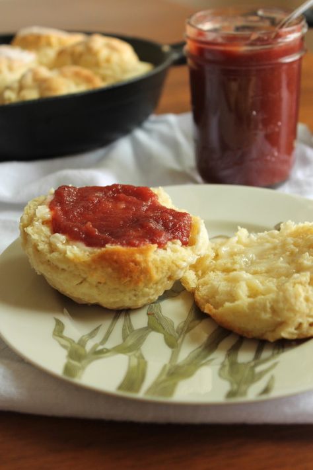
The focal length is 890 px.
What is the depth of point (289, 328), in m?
0.37
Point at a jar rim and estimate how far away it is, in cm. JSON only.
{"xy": [244, 24], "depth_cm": 51.8}
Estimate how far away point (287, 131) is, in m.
0.51
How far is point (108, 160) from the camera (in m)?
0.57
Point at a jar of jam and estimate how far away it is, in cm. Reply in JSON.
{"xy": [245, 93], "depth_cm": 49.1}
